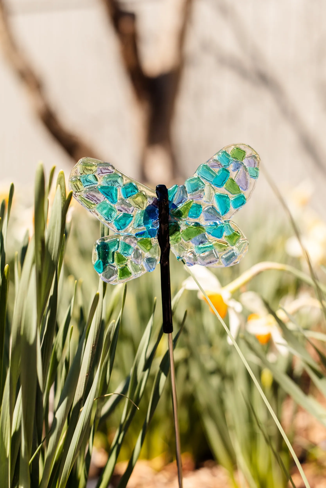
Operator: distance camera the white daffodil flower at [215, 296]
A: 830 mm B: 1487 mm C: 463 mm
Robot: C
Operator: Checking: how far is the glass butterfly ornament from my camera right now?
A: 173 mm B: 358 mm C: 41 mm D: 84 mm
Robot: B
